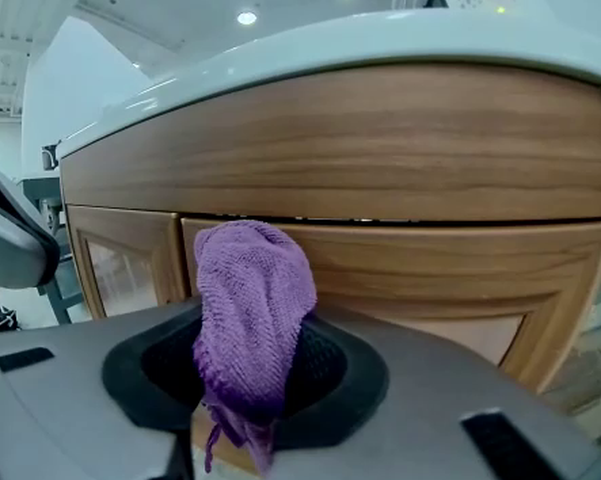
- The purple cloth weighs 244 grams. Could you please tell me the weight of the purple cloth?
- 244 grams
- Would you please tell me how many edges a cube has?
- A cube has twelve edges.
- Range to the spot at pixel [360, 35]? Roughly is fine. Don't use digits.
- sixty-four millimetres
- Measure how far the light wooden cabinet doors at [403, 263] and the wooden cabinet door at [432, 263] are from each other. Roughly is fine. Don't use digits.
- fourteen millimetres
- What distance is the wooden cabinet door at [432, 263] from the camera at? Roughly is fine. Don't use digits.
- ninety-four millimetres
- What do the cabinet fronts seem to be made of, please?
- Wood, or a wood-look material
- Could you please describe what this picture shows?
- A gripper holds a purple textured cloth in front of wooden cabinets topped by a pale, glossy counter.
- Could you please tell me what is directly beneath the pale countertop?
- A wooden drawer-like panel is directly beneath the countertop.
